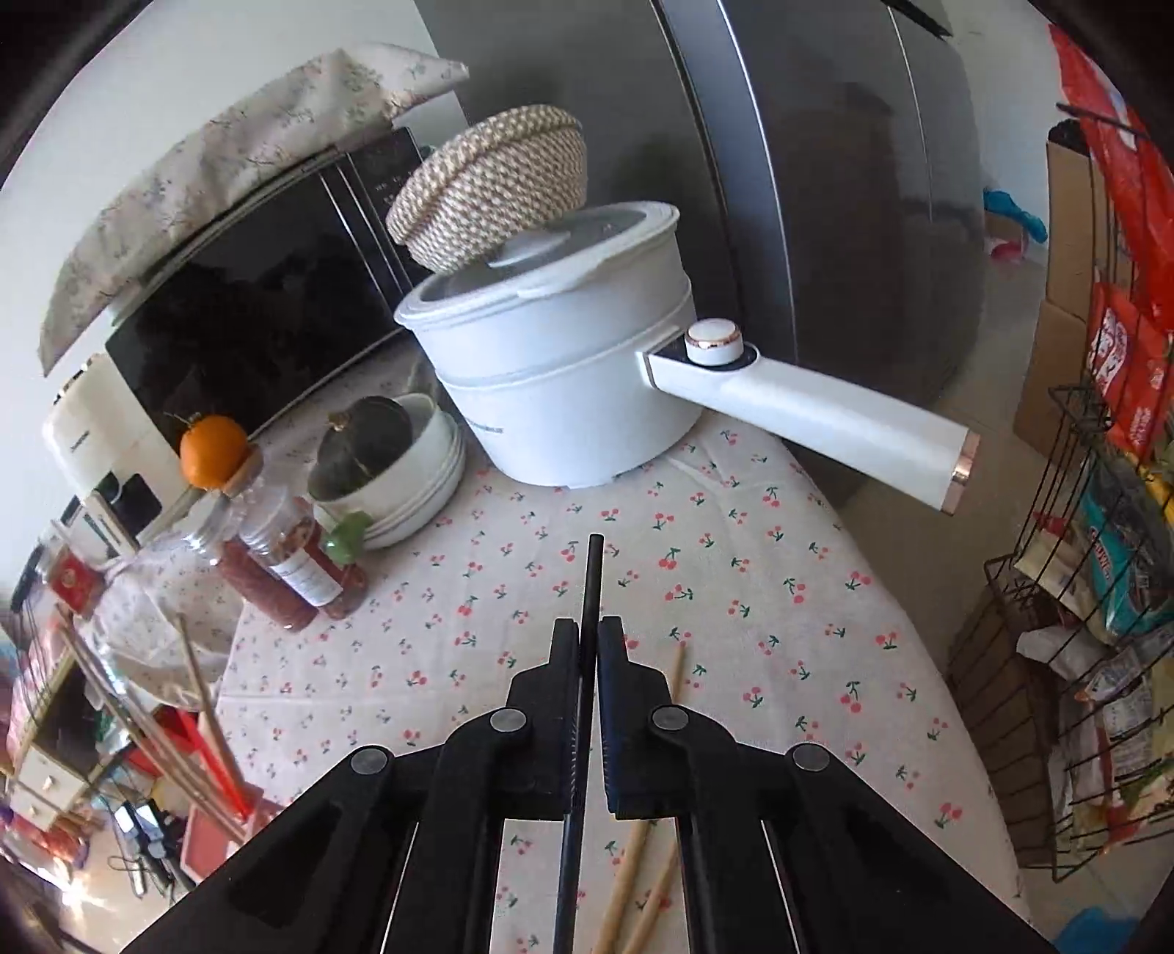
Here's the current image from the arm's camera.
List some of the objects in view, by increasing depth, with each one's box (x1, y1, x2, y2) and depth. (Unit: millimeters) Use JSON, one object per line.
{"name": "woven rope basket", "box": [386, 105, 586, 274], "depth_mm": 230}
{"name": "glass jar", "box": [181, 492, 317, 632], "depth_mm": 266}
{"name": "white electric pot", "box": [396, 203, 977, 512], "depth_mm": 271}
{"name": "glass jar", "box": [239, 481, 368, 620], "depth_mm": 288}
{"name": "orange fruit", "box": [180, 415, 249, 489], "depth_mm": 329}
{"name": "white bowl", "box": [314, 393, 456, 523], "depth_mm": 353}
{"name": "dark green pumpkin", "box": [307, 396, 415, 501], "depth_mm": 359}
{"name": "white bowl", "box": [363, 432, 466, 550], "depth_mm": 381}
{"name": "black microwave oven", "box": [106, 128, 430, 450], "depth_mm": 384}

